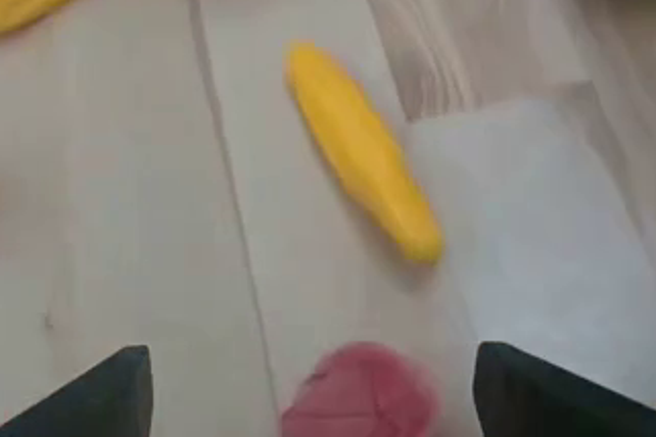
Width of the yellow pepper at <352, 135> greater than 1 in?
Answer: No.
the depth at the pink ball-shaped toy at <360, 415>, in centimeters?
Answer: 11.5
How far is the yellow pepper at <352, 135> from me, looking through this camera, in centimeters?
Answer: 15.1
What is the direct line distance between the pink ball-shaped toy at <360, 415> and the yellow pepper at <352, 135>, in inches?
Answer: 2.6
